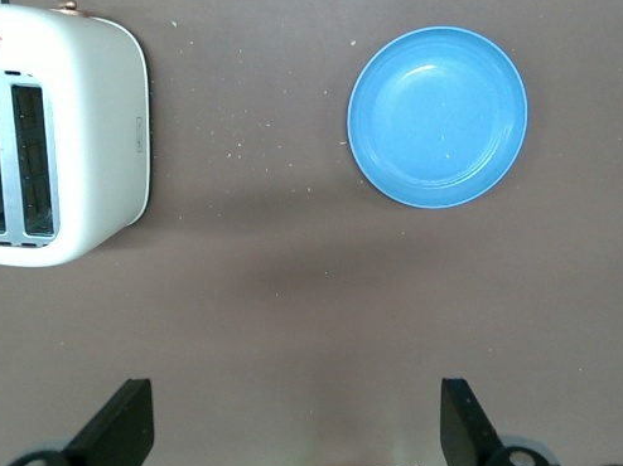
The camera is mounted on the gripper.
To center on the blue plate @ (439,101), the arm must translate right.
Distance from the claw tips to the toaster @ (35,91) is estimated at 37.8 cm.
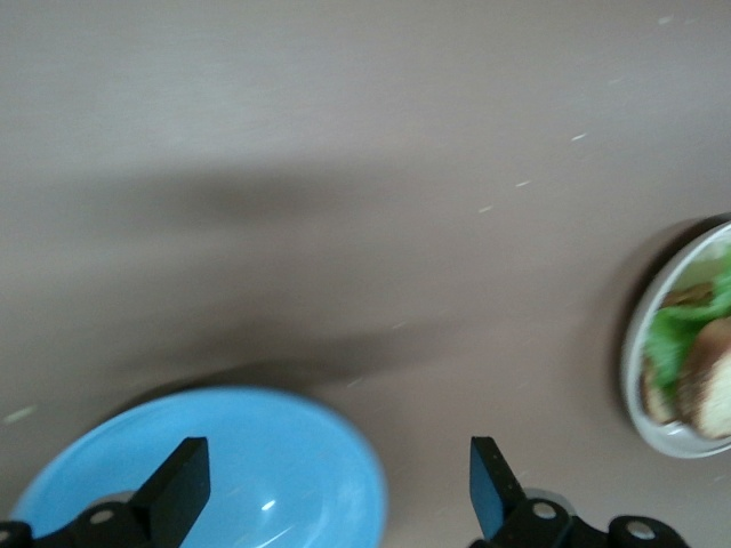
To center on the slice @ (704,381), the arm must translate right.
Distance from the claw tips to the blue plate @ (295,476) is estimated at 13.9 cm.
